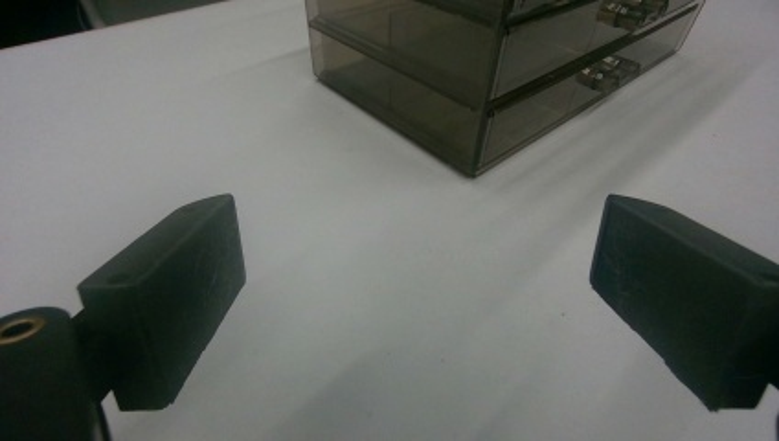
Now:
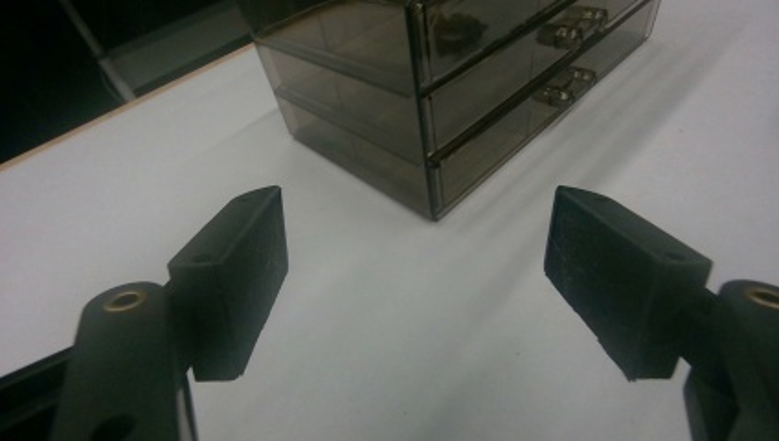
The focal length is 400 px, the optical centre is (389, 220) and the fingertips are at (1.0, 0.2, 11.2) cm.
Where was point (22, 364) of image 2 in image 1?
out of view
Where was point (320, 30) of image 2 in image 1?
out of view
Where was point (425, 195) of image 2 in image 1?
[471, 146]
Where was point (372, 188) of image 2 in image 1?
[401, 140]
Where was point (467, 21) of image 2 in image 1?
out of view
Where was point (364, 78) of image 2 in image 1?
[438, 3]
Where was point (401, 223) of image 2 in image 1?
[434, 176]
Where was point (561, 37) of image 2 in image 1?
[622, 15]
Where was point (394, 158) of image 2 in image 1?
[444, 102]
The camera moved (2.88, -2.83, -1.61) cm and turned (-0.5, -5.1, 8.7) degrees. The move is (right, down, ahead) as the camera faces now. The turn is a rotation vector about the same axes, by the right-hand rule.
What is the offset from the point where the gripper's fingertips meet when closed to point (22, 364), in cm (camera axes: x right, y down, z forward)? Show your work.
Same point in image 1: out of view, so can't triangulate
Depth ≈ 17.9 cm
Right of the camera ≈ -16.6 cm
Down from the camera ≈ 6.5 cm
Offset = (right, down, depth) - fingertips = (-16.6, 6.5, 17.9) - (1.0, 0.2, 11.2) = (-17.6, 6.3, 6.7) cm
Between the fingers? no
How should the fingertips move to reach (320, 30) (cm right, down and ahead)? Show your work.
Same point in image 1: out of view, so can't triangulate
Depth ≈ 17.1 cm
Right of the camera = (x - centre x) × depth / focal length = (320 - 389) × 17.1 / 400 = -2.9 cm
Down from the camera = (y - centre y) × depth / focal length = (30 - 220) × 17.1 / 400 = -8.1 cm
Offset = (right, down, depth) - fingertips = (-2.9, -8.1, 17.1) - (1.0, 0.2, 11.2) = (-3.9, -8.3, 5.9) cm
Between the fingers? no
